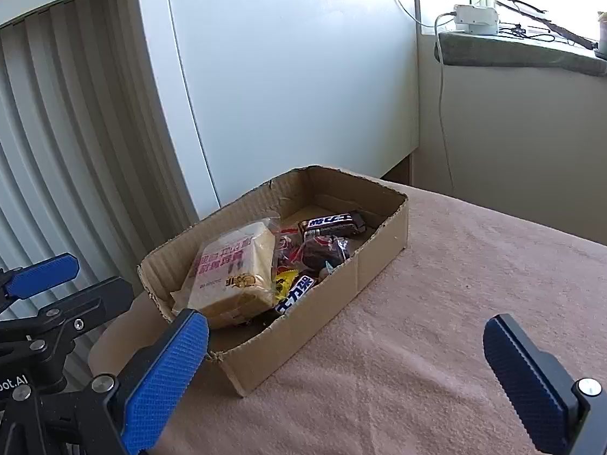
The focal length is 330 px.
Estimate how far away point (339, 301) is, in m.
0.275
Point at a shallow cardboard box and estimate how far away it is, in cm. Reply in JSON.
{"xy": [341, 300], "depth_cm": 27.8}
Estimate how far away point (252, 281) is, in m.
0.252
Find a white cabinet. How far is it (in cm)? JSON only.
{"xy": [287, 57], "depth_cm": 44.1}
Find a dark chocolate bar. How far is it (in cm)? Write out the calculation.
Location: (333, 223)
Opposite edges: (300, 232), (364, 221)
Apparent span = sqrt((364 - 300)**2 + (232 - 221)**2) = 65 px
Actual span ~ 7.4 cm
Depth = focal length * actual span / apparent span = 330 * 7.4 / 65 = 37.6 cm
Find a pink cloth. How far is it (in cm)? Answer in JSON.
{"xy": [450, 311], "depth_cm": 28.5}
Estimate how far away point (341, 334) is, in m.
0.275
